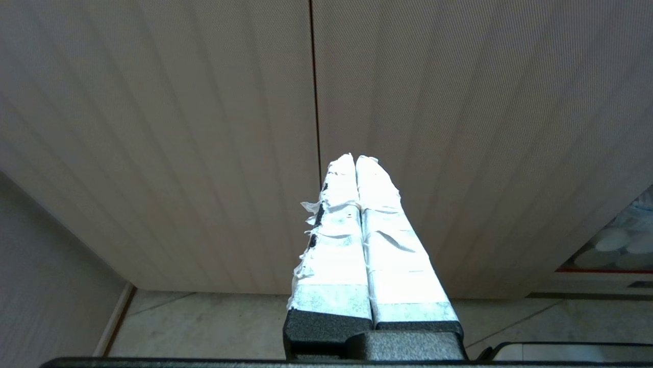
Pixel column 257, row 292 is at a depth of 718 millimetres.
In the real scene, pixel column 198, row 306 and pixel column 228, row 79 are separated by 620 millimetres, point to point.
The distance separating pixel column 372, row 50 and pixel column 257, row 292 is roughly 583 millimetres.
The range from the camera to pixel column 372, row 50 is 289 millimetres.
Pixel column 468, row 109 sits 334 millimetres from the camera.
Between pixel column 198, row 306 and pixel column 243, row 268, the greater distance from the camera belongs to pixel column 198, row 306.
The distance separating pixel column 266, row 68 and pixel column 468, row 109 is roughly 203 millimetres.
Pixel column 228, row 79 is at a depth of 317 millimetres.
